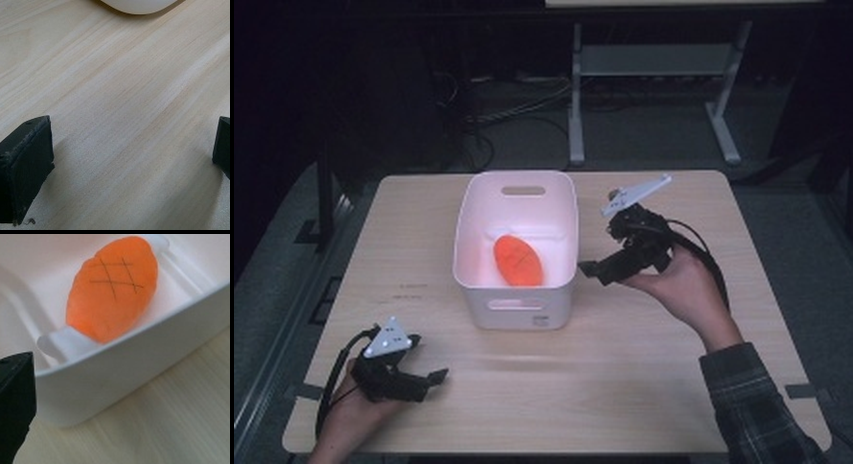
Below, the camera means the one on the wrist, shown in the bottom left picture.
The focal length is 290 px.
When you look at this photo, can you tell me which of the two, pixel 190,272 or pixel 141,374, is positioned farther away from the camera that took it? pixel 190,272
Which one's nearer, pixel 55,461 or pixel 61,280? pixel 55,461
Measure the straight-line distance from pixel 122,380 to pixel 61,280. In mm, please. 176
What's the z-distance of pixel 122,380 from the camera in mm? 197
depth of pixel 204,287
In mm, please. 328
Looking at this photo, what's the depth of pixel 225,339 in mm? 305
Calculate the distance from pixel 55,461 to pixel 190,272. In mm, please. 249
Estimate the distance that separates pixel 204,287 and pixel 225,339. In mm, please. 67
